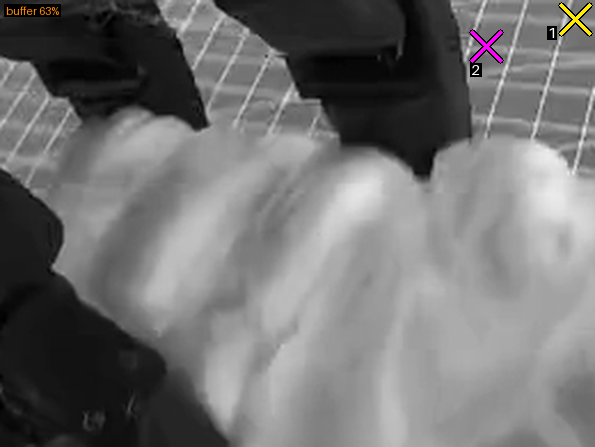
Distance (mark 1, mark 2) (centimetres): 2.0
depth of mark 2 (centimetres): 19.9
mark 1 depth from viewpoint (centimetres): 19.6
